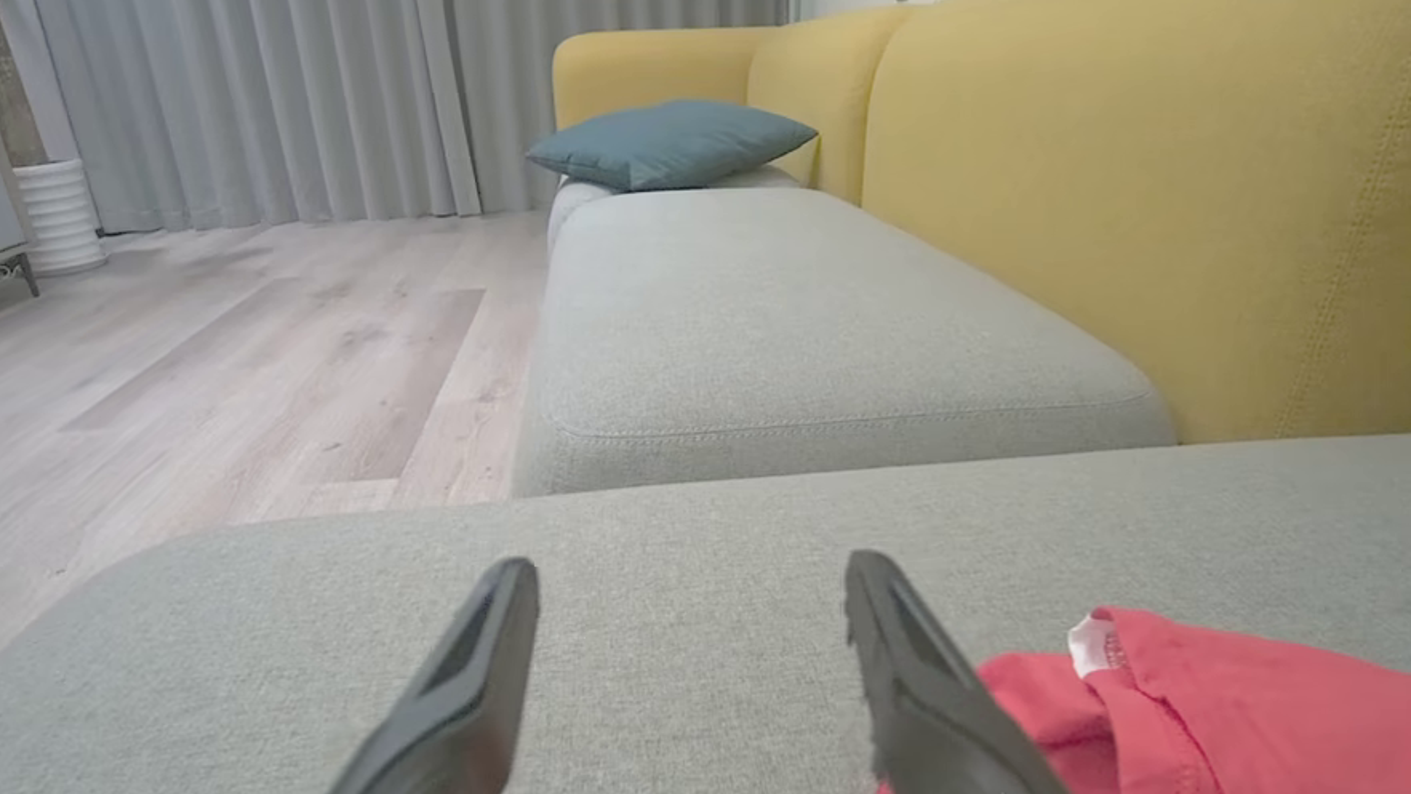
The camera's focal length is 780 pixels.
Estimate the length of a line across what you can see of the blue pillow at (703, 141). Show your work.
True size ≈ 64.6 cm
Endpoints: (528, 153), (815, 135)
Size in pixels = √((815 - 528)² + (153 - 135)²) = 288 px
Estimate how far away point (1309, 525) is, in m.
0.366
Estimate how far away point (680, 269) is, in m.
0.913
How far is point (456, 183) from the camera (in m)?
3.417
